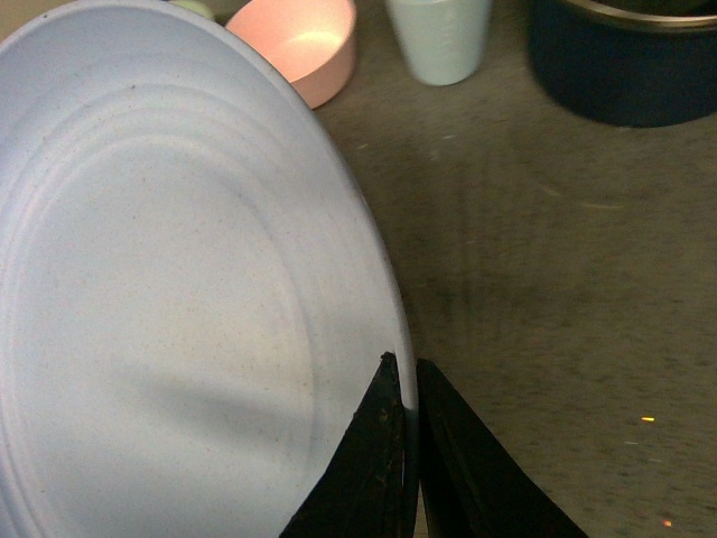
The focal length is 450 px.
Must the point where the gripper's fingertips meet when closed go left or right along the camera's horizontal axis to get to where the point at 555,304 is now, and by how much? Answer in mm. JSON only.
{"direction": "right", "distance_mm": 109}

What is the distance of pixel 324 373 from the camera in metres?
0.12

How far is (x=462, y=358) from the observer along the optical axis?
26.6 centimetres

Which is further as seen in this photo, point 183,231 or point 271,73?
point 183,231

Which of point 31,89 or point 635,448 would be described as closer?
point 31,89

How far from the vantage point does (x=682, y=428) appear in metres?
0.23

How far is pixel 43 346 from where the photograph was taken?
0.17 m

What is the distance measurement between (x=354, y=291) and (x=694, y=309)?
23.4 centimetres

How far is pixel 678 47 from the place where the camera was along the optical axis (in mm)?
241

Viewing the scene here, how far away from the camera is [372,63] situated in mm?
392

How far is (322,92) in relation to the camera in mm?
367

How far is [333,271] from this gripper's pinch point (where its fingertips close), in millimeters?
30

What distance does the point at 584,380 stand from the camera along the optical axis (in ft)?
0.81

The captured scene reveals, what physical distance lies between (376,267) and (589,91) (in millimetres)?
279

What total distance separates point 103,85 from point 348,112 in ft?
0.84

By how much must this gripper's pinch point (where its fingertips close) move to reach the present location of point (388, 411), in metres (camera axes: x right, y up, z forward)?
(-0.003, -0.002, -0.020)

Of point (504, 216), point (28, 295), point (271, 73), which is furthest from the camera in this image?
point (504, 216)

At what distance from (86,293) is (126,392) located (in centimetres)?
3.9

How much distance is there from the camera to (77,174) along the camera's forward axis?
160 mm

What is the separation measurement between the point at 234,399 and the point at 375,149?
0.27 meters

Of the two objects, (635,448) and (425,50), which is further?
(425,50)

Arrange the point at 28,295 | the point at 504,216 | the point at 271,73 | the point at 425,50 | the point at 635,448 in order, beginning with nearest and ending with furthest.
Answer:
the point at 271,73 < the point at 28,295 < the point at 635,448 < the point at 504,216 < the point at 425,50

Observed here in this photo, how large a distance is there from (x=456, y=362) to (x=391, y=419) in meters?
0.20

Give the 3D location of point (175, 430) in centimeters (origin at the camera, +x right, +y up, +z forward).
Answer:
(-5.9, -5.0, 14.3)

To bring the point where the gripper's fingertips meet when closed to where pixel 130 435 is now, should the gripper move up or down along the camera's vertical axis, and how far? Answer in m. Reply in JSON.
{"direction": "down", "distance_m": 0.033}

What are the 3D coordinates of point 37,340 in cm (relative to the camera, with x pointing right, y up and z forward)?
(-12.5, -2.5, 17.1)

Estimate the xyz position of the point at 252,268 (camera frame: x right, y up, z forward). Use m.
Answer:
(-0.030, 0.002, 0.128)
